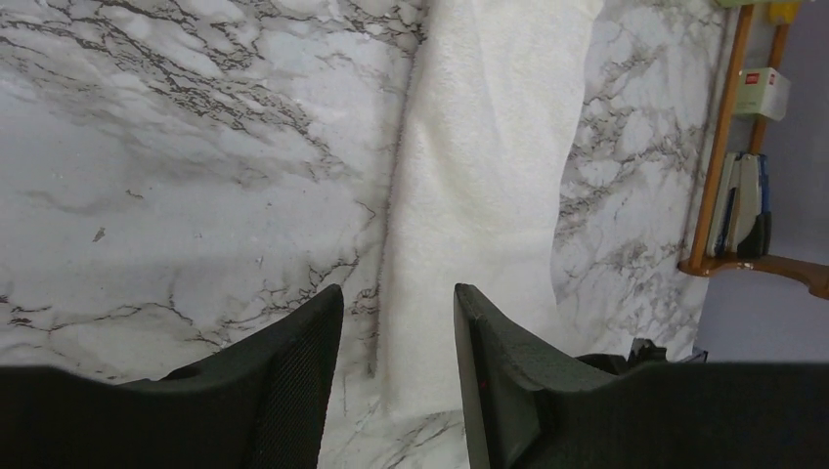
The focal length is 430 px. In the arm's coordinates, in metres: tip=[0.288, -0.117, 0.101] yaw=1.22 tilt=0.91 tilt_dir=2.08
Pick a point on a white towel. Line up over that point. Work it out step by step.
White towel: pixel (496, 90)
Where the gripper would land: (291, 246)
Error right in the picture ≈ 0.124 m
Error up in the picture ≈ 0.081 m
Picture right, in the arm's axes = (cos(yaw), sin(yaw)) = (cos(1.22), sin(1.22)) = (0.344, 0.939)
Picture up, in the arm's axes = (-sin(yaw), cos(yaw)) = (-0.939, 0.344)
Move = error right × picture right + error up × picture up = 0.124 × (0.344, 0.939) + 0.081 × (-0.939, 0.344) = (-0.033, 0.144) m
New position = tip + move = (0.288, -0.117) + (-0.033, 0.144) = (0.255, 0.027) m
Distance to move = √((-0.033)² + 0.144²) = 0.148 m
Lined up already (within 0.02 m)? 0.148 ≥ 0.02, so no
